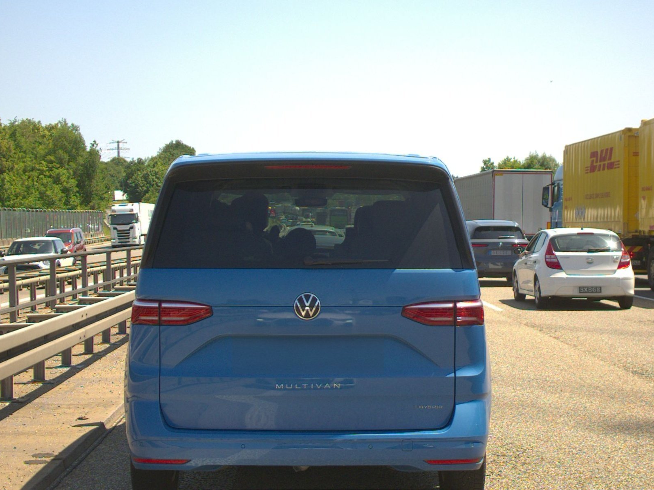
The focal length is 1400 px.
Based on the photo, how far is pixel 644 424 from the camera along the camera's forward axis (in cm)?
1070

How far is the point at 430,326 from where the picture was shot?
271 inches

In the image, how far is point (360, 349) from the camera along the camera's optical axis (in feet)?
22.4

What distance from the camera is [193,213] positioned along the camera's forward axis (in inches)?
272

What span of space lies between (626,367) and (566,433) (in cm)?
505

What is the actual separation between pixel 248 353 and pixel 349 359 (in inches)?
19.5

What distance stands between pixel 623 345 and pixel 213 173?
38.7 ft

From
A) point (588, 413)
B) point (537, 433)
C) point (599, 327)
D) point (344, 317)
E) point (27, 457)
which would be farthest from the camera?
point (599, 327)

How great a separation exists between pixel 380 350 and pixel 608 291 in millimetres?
18768

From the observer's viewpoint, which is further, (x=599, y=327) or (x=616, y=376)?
(x=599, y=327)

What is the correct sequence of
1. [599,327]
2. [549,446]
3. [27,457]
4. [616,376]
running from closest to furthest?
[27,457] < [549,446] < [616,376] < [599,327]

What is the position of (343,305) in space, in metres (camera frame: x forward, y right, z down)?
(6.81, 0.08, 0.29)

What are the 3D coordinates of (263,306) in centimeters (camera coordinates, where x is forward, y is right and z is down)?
(680, -31, 29)

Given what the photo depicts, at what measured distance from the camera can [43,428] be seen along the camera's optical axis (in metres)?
9.69

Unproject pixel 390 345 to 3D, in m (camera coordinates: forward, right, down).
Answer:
(6.85, 0.31, 0.49)

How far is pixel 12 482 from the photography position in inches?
306

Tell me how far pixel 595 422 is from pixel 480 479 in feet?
12.6

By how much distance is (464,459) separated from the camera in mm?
6769

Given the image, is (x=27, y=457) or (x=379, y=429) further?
(x=27, y=457)

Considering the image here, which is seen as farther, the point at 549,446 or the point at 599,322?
the point at 599,322

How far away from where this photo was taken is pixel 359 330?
22.3ft

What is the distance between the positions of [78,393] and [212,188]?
528cm

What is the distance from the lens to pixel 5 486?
24.8 feet
